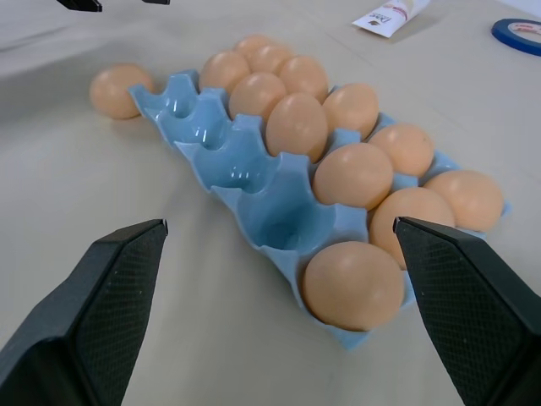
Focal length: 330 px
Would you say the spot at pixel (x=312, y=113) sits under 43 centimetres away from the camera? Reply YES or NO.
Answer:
YES
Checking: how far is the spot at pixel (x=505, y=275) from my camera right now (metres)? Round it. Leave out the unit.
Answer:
0.06
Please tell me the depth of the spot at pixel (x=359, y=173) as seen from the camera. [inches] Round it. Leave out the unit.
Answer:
7
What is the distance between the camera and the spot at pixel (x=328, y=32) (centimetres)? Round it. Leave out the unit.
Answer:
41
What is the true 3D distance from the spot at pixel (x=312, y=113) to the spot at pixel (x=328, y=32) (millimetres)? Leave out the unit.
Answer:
253
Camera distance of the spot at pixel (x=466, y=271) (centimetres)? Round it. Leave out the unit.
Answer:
7
